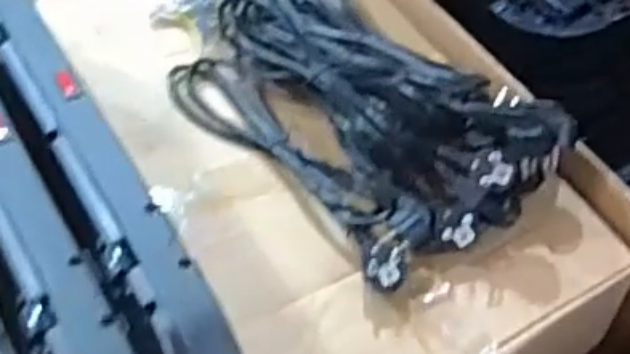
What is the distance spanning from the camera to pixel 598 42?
0.918m

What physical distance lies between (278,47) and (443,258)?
24.7 cm

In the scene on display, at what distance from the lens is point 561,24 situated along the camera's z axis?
2.829 feet

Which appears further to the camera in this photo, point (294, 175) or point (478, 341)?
point (294, 175)

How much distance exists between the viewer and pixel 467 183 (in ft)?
2.370

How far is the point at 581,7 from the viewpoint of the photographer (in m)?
0.864

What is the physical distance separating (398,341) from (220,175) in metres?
0.210

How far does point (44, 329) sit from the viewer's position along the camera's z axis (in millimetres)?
557

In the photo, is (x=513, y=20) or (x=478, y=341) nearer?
(x=478, y=341)

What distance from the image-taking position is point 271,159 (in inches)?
31.49

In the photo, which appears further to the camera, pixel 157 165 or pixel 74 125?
pixel 157 165

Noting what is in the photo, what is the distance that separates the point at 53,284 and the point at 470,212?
1.055ft

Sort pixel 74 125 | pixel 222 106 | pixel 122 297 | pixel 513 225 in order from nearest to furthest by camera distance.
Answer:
pixel 122 297 → pixel 74 125 → pixel 513 225 → pixel 222 106

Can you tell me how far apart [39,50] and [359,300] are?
31.0 cm

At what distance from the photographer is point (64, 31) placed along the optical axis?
2.936 ft

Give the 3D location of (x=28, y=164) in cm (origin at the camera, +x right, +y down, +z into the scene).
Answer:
(-19.8, -0.9, 63.5)

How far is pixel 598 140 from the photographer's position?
939mm

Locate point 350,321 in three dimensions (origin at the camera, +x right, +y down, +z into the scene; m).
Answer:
(0.027, 0.111, 0.702)

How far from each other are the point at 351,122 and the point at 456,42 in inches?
5.95

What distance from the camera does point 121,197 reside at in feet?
1.996

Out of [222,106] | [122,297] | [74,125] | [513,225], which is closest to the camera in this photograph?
[122,297]

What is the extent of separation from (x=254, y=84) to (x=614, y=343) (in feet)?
1.327

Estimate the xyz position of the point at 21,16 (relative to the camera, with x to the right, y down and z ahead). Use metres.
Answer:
(-0.229, -0.125, 0.718)
